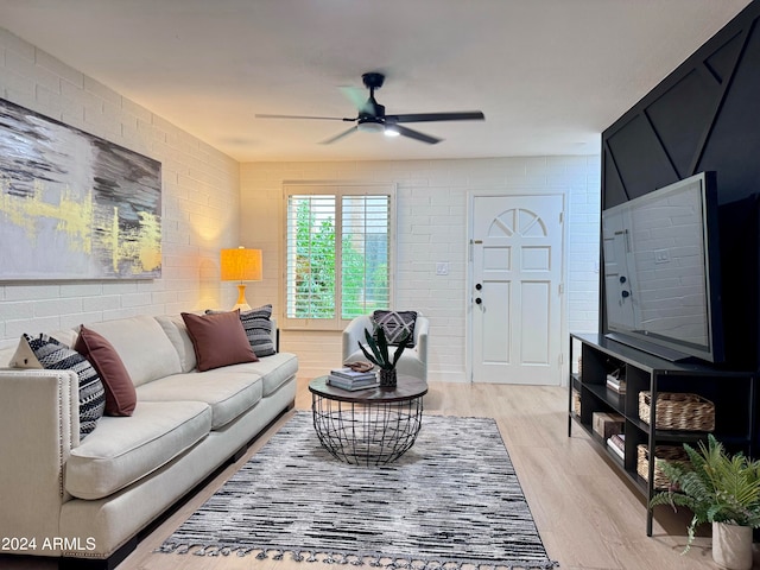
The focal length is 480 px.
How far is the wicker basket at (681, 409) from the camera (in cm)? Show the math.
Endpoints: (638, 410), (715, 413)
True size ~ 36.3 cm
Size in the image = sqrt((715 - 638)**2 + (413 - 410)**2) = 77 px
Distance = focal length * true size / size in the image = 480 * 36.3 / 77 = 226.3 cm
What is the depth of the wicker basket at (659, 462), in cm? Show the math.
Endpoints: (636, 459), (687, 459)
True size ~ 25.3 cm
Size in the image = 687 - 636 = 51 px
Distance = focal length * true size / size in the image = 480 * 25.3 / 51 = 238.1 cm
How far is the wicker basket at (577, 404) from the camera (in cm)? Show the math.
Endpoints: (576, 389), (576, 415)
True size ~ 19.0 cm
Size in the image = 415 - 389 = 26 px
Distance = focal length * true size / size in the image = 480 * 19.0 / 26 = 350.8 cm
